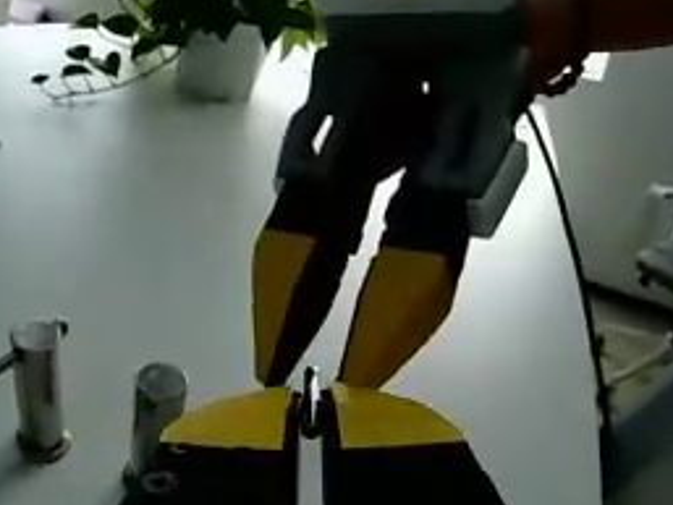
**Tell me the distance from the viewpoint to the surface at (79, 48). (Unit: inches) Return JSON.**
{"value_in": 26.0}

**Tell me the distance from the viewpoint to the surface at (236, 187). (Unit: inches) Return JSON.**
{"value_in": 21.3}

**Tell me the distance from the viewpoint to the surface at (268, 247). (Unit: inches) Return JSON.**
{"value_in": 6.7}

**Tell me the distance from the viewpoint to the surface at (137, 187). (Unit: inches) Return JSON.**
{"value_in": 18.8}

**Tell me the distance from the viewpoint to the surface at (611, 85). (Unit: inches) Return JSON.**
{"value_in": 82.6}

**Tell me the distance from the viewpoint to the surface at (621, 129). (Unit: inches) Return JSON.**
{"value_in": 84.4}

